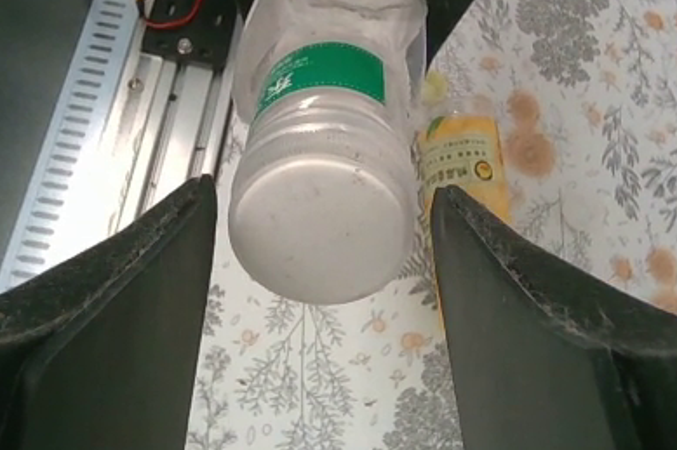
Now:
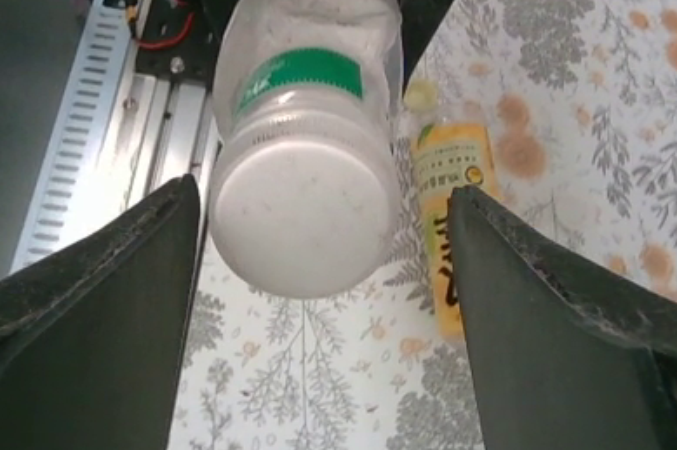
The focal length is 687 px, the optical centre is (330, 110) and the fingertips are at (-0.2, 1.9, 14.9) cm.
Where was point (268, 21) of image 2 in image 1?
[292, 10]
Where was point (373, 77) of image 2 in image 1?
[395, 71]
